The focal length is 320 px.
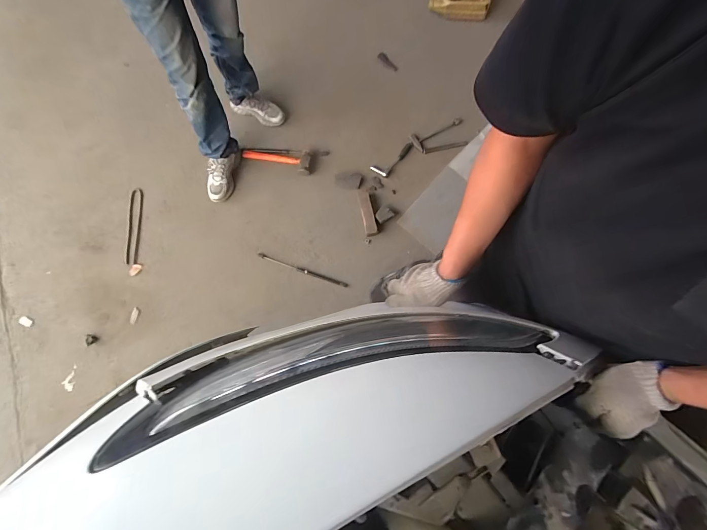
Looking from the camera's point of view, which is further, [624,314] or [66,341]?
[66,341]

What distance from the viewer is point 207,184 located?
1.379 meters

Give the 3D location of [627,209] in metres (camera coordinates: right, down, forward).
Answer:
(0.219, -0.044, 0.254)

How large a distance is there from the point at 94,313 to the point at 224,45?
1.168 m

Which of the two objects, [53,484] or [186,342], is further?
[186,342]

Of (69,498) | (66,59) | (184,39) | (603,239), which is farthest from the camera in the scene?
(66,59)

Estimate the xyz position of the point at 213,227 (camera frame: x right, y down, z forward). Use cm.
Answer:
(-59.7, -16.1, 135.6)

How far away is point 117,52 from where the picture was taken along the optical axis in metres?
1.569

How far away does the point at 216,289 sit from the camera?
4.236 ft

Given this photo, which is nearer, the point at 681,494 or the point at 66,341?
the point at 681,494

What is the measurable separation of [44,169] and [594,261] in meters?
2.096

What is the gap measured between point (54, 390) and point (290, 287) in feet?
3.239

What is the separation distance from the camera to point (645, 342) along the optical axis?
328mm

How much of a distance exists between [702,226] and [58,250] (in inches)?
75.43

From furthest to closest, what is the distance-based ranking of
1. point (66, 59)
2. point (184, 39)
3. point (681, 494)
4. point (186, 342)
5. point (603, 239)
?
point (66, 59) > point (186, 342) > point (184, 39) > point (681, 494) > point (603, 239)

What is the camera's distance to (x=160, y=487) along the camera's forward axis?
365mm

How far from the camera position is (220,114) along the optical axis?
120.9 cm

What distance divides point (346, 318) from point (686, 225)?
1.173 feet

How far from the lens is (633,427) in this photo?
392mm

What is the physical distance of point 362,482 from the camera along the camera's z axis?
29.3cm

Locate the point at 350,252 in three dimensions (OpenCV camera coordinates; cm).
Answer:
(-1.4, -5.3, 135.1)

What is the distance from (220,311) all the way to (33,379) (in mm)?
764

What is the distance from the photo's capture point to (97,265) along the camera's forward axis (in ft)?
4.435
